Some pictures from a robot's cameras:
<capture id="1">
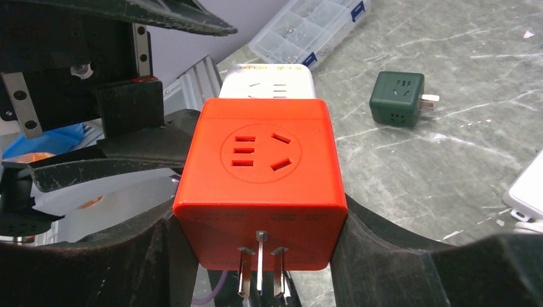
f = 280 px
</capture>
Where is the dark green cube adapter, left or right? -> Right.
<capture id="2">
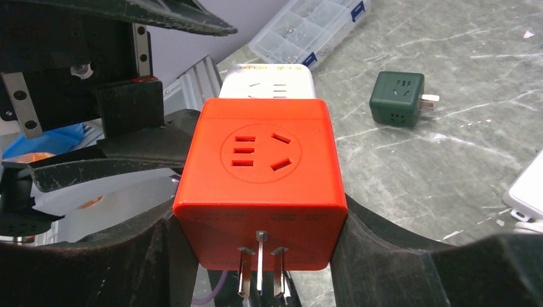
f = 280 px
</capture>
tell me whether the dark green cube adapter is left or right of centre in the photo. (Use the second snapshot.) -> Right.
